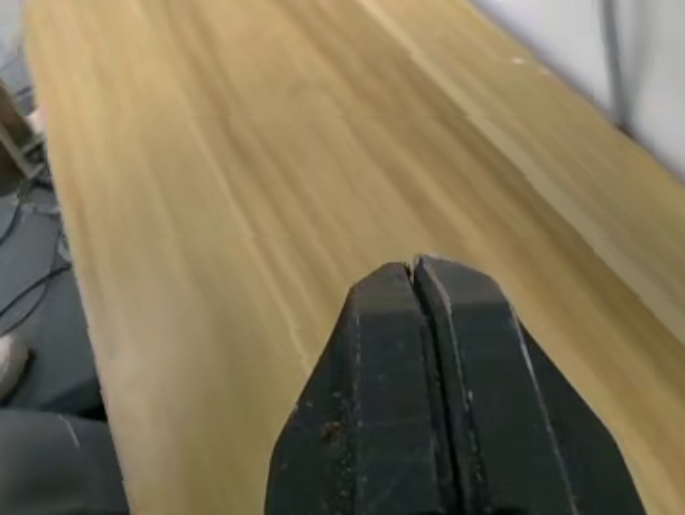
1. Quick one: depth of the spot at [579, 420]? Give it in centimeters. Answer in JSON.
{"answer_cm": 7.0}
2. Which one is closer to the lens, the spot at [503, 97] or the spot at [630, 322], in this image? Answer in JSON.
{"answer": "spot at [630, 322]"}
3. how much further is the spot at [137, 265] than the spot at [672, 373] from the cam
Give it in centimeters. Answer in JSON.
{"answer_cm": 13.4}
